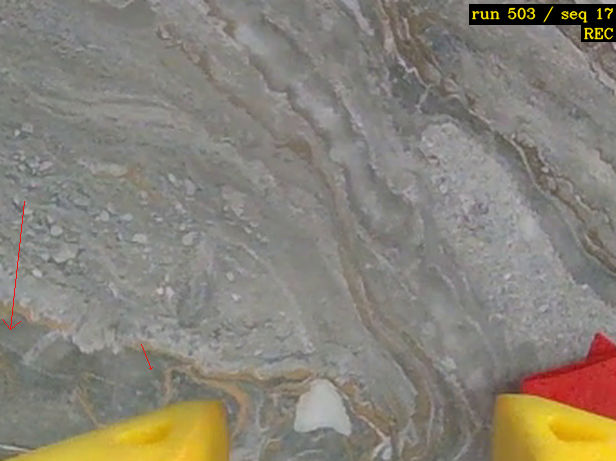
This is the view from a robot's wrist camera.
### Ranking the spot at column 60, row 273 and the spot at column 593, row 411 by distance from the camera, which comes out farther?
spot at column 593, row 411

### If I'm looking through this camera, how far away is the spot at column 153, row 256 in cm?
22.6

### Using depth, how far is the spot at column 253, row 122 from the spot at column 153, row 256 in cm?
6.1

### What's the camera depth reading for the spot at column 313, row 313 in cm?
24.9

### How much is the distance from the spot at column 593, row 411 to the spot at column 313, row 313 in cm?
13.2

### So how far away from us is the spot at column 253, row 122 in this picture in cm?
25.3

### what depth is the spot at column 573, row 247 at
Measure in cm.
31.9

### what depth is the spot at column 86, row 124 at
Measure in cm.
22.4

